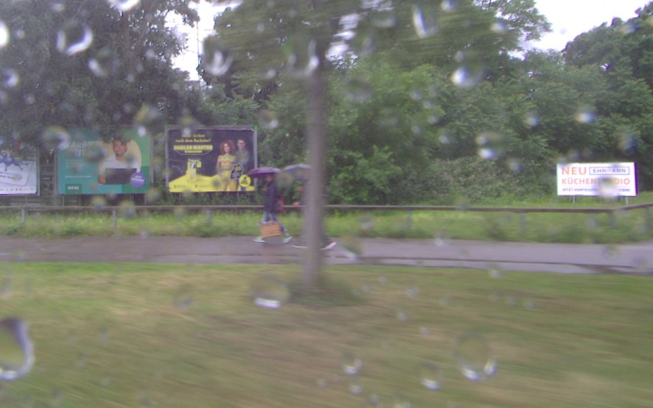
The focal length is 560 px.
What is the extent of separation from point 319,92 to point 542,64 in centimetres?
3811

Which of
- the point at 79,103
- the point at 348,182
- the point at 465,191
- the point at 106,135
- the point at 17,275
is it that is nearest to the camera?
the point at 17,275

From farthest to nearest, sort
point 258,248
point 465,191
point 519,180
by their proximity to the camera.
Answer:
point 519,180
point 465,191
point 258,248

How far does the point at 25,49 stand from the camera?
628 inches

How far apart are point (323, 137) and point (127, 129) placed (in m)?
16.7

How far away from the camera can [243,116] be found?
82.2 ft

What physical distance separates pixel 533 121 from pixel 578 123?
97.9 inches

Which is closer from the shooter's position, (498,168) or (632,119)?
(498,168)

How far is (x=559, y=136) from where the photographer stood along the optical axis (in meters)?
38.4

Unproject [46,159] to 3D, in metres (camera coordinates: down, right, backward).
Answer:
(-1.76, -11.61, -21.80)

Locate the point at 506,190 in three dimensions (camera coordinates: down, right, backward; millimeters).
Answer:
(-713, 8851, -29673)

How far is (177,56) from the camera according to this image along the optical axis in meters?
22.8

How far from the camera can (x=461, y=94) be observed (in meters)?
32.5

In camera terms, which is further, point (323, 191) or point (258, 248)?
point (258, 248)

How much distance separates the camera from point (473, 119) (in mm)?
29299

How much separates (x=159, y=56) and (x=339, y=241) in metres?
12.5

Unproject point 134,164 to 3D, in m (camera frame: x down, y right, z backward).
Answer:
(-1.51, -7.65, -21.52)

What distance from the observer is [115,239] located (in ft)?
43.7

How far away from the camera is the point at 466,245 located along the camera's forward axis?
42.0ft

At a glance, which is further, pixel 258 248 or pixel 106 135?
pixel 106 135

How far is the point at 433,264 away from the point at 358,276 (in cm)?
224

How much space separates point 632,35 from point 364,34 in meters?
42.4

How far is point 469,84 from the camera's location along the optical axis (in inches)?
1390
